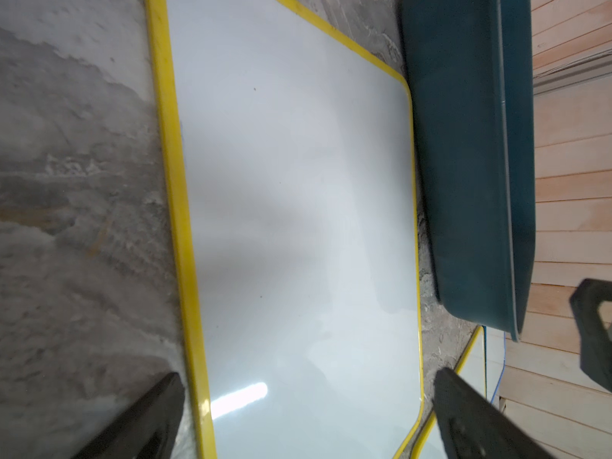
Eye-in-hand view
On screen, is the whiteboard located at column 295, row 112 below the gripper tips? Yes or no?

no

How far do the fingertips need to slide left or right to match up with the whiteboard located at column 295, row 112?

left: 0.7 centimetres

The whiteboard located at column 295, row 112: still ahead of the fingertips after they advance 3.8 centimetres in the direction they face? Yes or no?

yes

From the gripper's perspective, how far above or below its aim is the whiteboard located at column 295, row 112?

up: 8.1 centimetres

